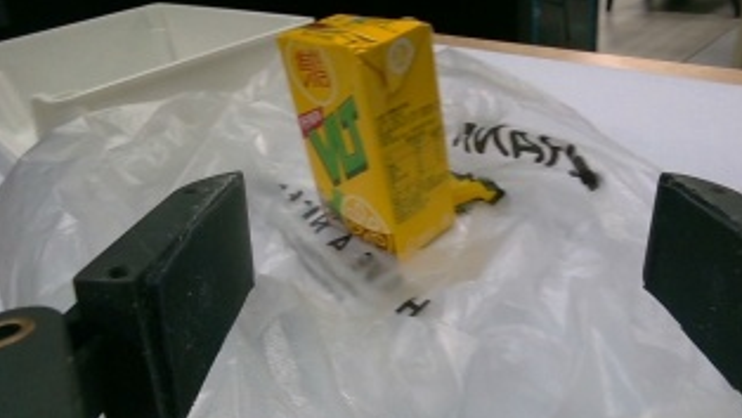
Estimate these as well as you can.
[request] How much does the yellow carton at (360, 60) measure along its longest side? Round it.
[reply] 11cm.
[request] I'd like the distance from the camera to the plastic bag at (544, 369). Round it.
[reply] 17cm.
